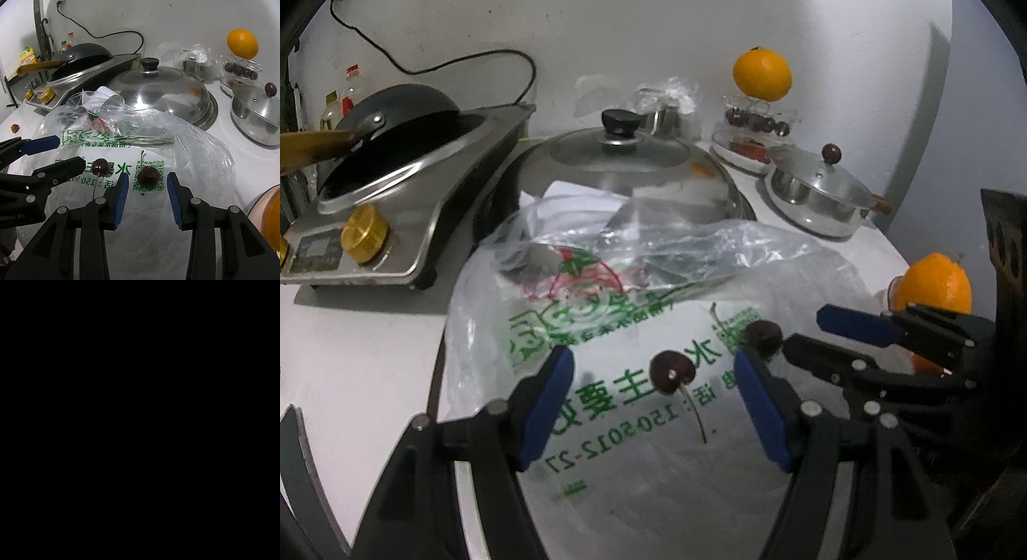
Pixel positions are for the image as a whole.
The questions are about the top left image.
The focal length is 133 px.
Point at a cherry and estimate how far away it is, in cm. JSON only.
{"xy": [149, 175], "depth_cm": 15.4}
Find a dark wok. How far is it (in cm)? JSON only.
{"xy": [84, 53], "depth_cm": 37.8}
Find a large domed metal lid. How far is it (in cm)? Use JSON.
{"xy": [160, 92], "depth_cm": 23.4}
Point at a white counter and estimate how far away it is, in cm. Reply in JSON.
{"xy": [257, 163], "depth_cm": 16.7}
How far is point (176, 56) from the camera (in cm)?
35.7
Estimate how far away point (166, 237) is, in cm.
11.7
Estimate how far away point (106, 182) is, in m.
0.174
